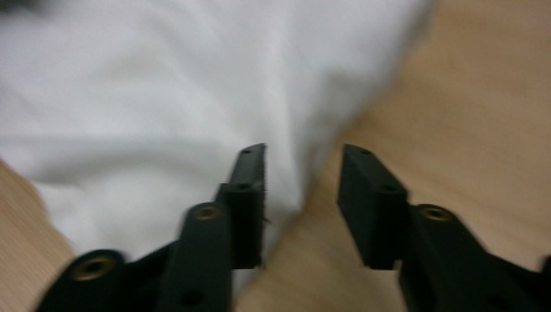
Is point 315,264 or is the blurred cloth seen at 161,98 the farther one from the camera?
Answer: blurred cloth seen at 161,98
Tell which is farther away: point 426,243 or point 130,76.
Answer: point 130,76
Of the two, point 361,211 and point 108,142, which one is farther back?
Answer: point 108,142
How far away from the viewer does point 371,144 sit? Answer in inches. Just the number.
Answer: 7.6
